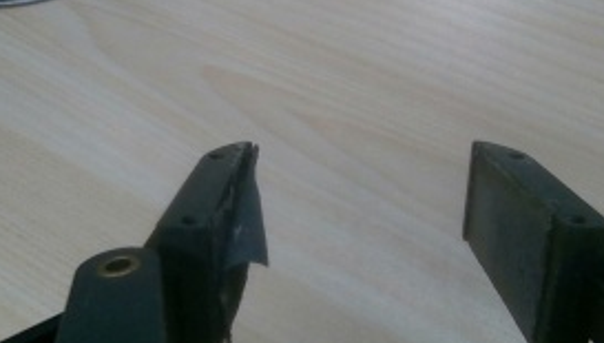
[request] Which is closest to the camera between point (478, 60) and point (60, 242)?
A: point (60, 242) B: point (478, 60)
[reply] A
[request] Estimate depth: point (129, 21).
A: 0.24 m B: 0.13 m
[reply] A
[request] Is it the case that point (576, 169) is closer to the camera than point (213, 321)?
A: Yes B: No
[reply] B
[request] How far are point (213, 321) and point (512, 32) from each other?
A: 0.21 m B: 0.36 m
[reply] A
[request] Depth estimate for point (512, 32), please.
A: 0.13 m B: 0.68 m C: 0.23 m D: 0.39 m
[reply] C
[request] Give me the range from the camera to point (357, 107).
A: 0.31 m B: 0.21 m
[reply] B
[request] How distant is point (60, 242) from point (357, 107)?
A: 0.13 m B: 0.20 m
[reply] A
